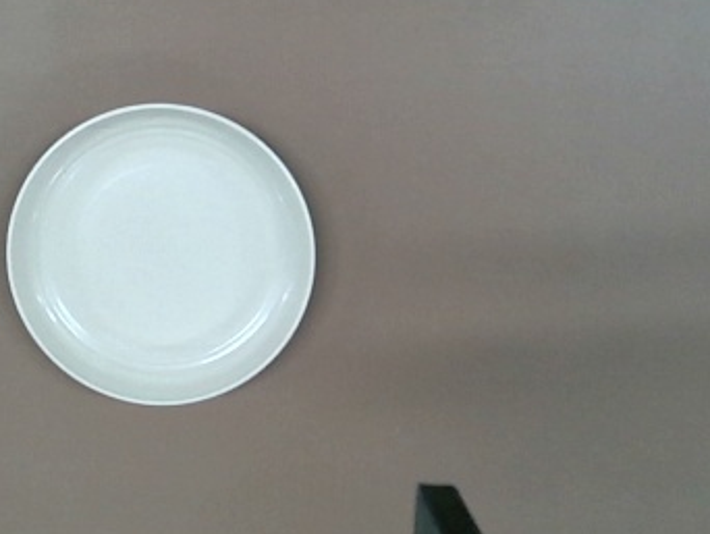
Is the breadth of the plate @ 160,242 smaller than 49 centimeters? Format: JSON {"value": true}
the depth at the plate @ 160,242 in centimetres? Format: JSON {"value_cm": 53.8}
